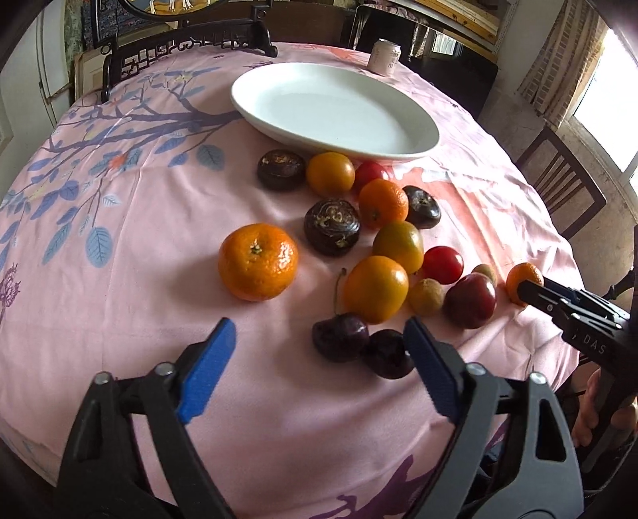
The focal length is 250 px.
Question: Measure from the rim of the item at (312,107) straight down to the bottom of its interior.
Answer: 0.029 meters

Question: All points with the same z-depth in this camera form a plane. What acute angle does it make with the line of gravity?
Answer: 57°

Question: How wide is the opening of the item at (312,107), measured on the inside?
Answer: 0.244 meters

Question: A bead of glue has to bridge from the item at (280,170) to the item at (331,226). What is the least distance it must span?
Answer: 0.031 meters

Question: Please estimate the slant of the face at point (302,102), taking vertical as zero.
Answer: 88°

